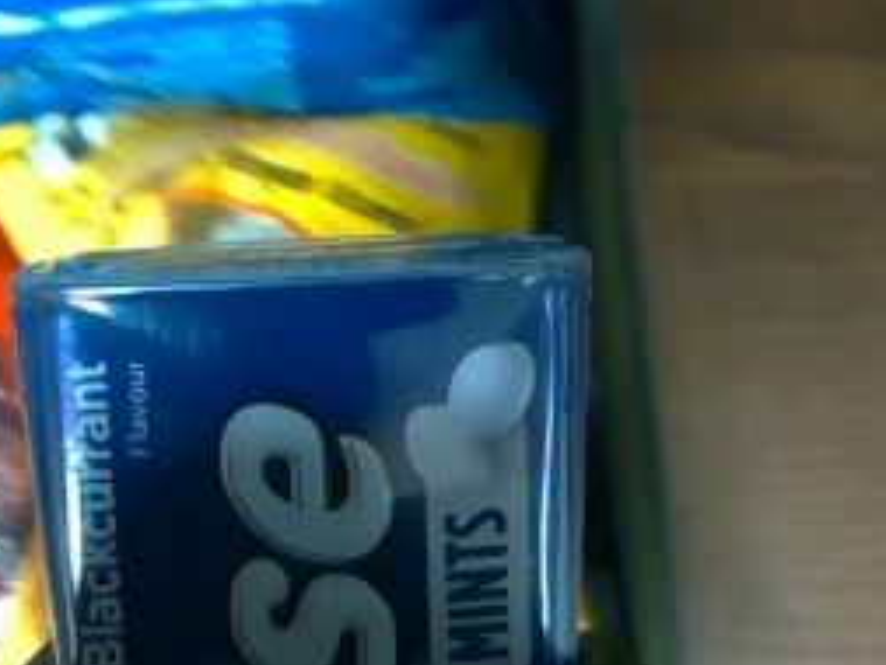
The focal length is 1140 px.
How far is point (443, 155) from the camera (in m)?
0.185
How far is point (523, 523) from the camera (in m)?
0.076
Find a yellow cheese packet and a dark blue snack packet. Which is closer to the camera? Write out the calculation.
Yellow cheese packet: at (148, 176), depth ≈ 18.3 cm
Dark blue snack packet: at (313, 400), depth ≈ 7.4 cm
Depths: 7.4 < 18.3
Closer: dark blue snack packet
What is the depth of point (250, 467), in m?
0.074
